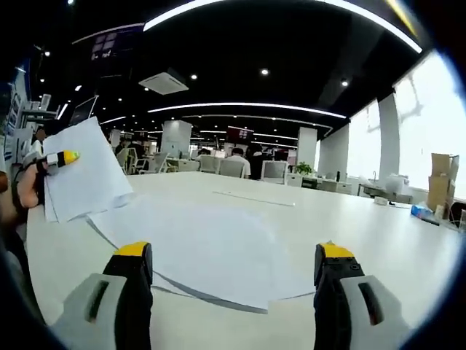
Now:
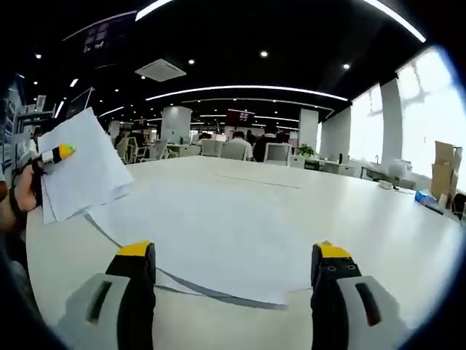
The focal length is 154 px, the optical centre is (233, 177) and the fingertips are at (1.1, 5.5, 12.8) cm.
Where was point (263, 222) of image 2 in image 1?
[257, 236]
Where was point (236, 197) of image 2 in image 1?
[232, 213]
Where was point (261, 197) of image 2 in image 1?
[256, 213]
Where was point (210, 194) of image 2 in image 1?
[207, 209]
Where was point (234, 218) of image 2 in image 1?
[229, 232]
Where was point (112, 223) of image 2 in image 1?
[112, 229]
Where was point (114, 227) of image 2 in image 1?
[114, 233]
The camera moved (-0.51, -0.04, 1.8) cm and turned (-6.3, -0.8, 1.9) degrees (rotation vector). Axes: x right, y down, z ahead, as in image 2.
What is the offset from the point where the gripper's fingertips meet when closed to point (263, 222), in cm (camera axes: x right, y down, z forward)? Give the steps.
Match in image 1: (257, 236)
Lens distortion: small
With the camera's turn undone = (257, 236) rotated by (6.3, 0.8, -1.9) degrees = (260, 217)
Disparity in y = 217 - 222 = -5 px, too small to triangulate
Depth ≈ 23.8 cm
Right of the camera ≈ 5.0 cm
Down from the camera ≈ 7.3 cm
From the fingertips = (right, down, depth) - fingertips = (5.0, 7.3, 23.8) - (1.1, 5.5, 12.8) = (3.9, 1.8, 11.0) cm
Between the fingers? no
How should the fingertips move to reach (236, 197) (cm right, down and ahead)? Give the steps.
Match in image 1: (232, 213)
Lens distortion: small
With the camera's turn undone = (232, 213) rotated by (6.3, 0.8, -1.9) degrees = (235, 196)
Disparity in x = 235 - 236 = -1 px, too small to triangulate
Depth ≈ 34.2 cm
Right of the camera = (x - centre x) * depth / focal length = (236 - 233) * 34.2 / 154 = 0.7 cm
Down from the camera = (y - centre y) * depth / focal length = (197 - 177) * 34.2 / 154 = 4.4 cm
From the fingertips = (right, down, depth) - fingertips = (0.7, 4.4, 34.2) - (1.1, 5.5, 12.8) = (-0.4, -1.1, 21.4) cm
Between the fingers? no
